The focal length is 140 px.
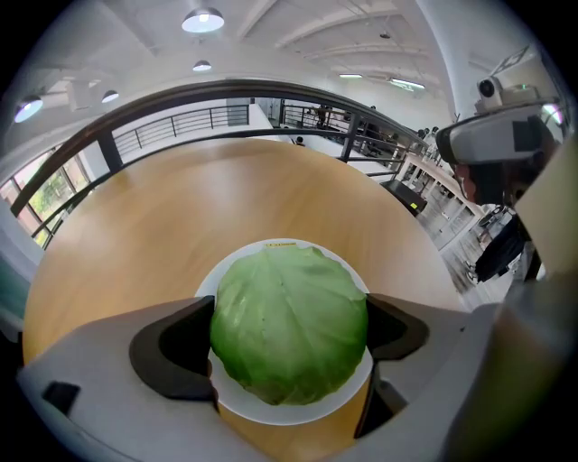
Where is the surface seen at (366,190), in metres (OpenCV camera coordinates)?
(0.161, -0.080, 0.254)

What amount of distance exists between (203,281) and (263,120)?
5.697 metres

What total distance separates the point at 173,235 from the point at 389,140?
452.1 centimetres

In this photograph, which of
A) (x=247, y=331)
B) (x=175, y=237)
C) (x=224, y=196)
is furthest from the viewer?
(x=224, y=196)

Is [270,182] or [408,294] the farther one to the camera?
[270,182]

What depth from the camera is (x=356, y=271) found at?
0.132m

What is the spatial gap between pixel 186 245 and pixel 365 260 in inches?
8.08

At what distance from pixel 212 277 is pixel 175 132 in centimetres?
690.8

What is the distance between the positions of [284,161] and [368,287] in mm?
302

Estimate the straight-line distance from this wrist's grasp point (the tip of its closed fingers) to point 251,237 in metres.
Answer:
0.077

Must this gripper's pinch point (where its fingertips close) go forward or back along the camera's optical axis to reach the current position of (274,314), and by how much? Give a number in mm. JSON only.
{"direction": "back", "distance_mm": 42}

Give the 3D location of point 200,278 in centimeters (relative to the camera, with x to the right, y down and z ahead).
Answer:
(-8.4, 4.7, 11.2)

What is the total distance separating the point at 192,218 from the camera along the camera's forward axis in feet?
0.531

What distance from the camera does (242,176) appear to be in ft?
0.801

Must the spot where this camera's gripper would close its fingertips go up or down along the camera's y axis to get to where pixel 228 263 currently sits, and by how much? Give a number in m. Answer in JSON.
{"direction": "up", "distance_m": 0.021}

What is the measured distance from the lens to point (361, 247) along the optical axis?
154 millimetres

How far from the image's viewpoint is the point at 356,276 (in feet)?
0.383

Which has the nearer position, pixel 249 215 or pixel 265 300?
pixel 265 300

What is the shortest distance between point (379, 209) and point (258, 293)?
23.8cm

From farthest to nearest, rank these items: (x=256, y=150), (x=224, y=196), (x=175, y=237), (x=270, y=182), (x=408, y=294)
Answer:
(x=256, y=150)
(x=270, y=182)
(x=224, y=196)
(x=175, y=237)
(x=408, y=294)

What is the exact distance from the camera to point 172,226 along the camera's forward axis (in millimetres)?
149

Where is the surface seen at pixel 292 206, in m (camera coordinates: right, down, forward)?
(0.005, -0.033, 0.194)

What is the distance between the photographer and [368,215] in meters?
0.199

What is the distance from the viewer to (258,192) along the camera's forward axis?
8.30 inches

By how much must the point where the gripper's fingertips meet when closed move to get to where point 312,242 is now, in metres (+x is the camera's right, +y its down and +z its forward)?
(0.019, -0.038, 0.044)

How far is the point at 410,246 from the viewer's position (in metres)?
0.162

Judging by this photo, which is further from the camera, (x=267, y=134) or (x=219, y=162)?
(x=267, y=134)
